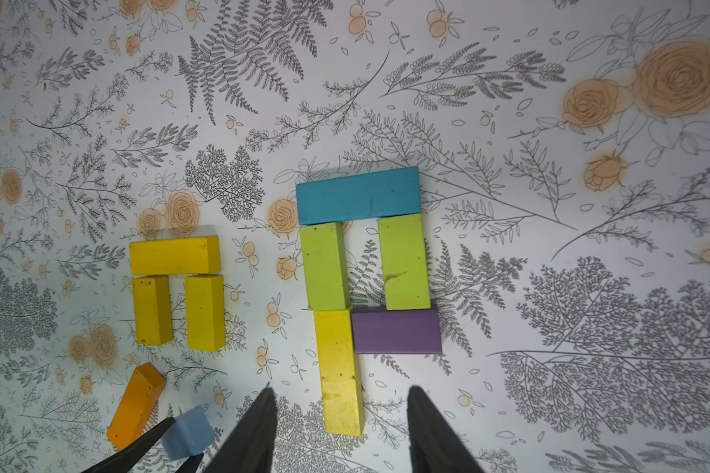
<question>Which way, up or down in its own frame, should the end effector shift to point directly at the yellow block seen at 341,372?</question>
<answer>In gripper coordinates, pointing straight at the yellow block seen at 341,372 requires the gripper to move down.</answer>
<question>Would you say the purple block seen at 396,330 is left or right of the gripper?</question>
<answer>Right for the purple block seen at 396,330.</answer>
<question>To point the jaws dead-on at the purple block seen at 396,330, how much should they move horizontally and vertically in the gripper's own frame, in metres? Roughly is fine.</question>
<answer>Move the gripper 0.04 m right and 0.05 m down.</answer>
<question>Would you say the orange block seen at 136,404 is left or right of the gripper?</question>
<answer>Left for the orange block seen at 136,404.</answer>
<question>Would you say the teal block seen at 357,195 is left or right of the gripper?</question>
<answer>Right for the teal block seen at 357,195.</answer>
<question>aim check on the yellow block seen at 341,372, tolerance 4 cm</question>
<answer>No</answer>
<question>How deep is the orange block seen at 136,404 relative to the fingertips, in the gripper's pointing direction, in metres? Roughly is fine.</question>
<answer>Roughly 0.11 m ahead of the tips.</answer>
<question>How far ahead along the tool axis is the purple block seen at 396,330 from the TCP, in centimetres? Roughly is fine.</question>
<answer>About 8 cm.</answer>
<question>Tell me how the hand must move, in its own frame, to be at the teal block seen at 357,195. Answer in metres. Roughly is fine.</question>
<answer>The TCP reaches the teal block seen at 357,195 after a tool-frame translation of 0.01 m right, 0.03 m up and 0.13 m forward.</answer>
